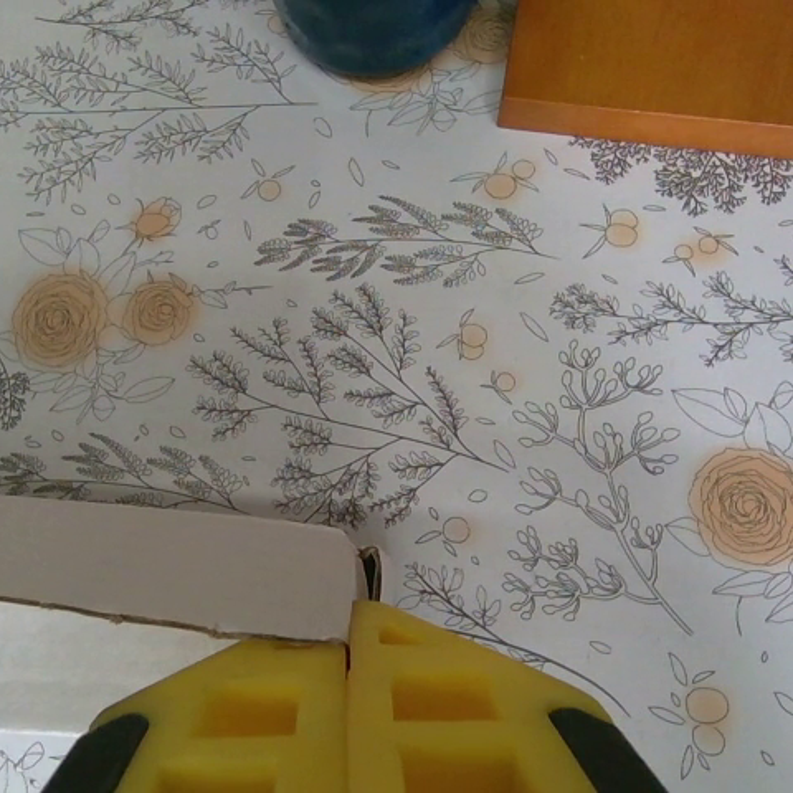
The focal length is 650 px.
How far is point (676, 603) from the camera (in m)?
0.21
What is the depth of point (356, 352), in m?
0.24
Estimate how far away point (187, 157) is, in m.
0.26
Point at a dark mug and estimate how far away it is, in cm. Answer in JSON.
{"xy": [354, 37], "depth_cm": 23.5}
